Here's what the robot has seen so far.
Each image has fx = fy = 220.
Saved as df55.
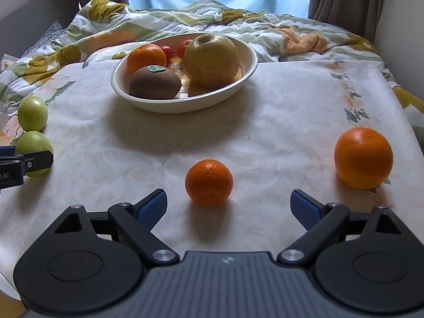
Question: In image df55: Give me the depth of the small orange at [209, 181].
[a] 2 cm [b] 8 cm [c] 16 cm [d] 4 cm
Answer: [c]

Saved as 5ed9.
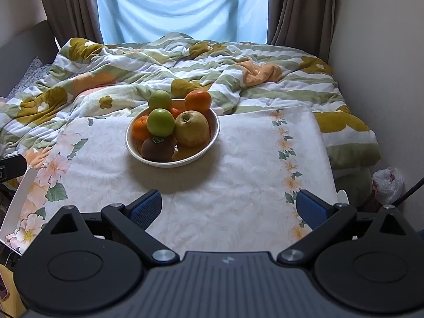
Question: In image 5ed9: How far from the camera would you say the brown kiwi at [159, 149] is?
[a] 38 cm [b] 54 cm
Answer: [a]

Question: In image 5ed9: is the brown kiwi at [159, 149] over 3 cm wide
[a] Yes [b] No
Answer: [a]

